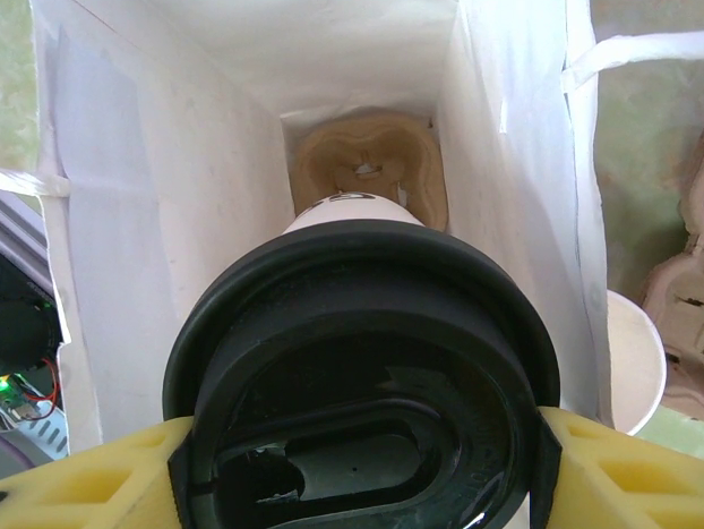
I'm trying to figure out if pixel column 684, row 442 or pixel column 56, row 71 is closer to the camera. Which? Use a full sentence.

Between pixel column 684, row 442 and pixel column 56, row 71, the one more in the foreground is pixel column 56, row 71.

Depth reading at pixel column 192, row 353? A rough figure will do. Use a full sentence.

The distance from the camera to pixel column 192, row 353 is 90 millimeters.

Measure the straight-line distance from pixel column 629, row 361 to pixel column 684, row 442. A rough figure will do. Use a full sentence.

distance from pixel column 629, row 361 to pixel column 684, row 442 is roughly 182 millimeters

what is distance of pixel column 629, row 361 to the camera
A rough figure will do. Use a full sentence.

As far as I can tell, pixel column 629, row 361 is 228 millimeters from the camera.

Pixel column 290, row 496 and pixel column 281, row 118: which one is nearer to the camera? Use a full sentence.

Comparing pixel column 290, row 496 with pixel column 281, row 118, the nearer to the camera is pixel column 290, row 496.

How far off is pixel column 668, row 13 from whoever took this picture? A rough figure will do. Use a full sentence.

Measured from the camera, pixel column 668, row 13 is 322 millimeters away.

